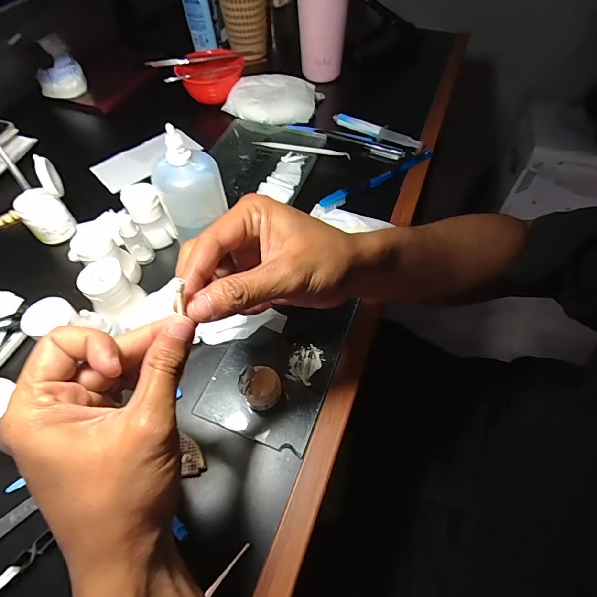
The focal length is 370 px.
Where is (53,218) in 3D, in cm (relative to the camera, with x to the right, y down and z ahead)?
(-27.9, -9.2, 41.6)

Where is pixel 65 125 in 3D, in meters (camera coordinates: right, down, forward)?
(-0.422, -0.314, 0.656)

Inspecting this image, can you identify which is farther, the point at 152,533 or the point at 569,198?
the point at 569,198

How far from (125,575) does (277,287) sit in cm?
15.3

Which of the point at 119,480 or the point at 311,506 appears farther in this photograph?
the point at 311,506

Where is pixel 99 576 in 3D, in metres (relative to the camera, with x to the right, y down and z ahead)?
(-0.086, 0.120, 0.165)

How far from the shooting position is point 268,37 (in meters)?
0.678

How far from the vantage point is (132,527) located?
17.1cm

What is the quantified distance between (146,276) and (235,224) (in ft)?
0.776

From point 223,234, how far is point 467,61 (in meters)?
0.925

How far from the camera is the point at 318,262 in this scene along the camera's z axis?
8.88 inches

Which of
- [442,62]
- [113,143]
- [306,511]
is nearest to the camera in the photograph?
[306,511]

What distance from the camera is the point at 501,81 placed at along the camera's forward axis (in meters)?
0.928

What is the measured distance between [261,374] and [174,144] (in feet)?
0.679

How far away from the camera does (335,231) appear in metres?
0.252

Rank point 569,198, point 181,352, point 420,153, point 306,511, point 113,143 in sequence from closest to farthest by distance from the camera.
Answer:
point 181,352 < point 306,511 < point 420,153 < point 113,143 < point 569,198

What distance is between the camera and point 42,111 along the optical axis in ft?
2.075

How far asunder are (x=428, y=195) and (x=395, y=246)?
1.146 meters

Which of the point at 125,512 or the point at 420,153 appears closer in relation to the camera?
the point at 125,512

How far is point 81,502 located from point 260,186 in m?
0.368

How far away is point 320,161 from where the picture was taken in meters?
0.521

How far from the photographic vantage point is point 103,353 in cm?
19.1

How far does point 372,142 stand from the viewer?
52.1cm
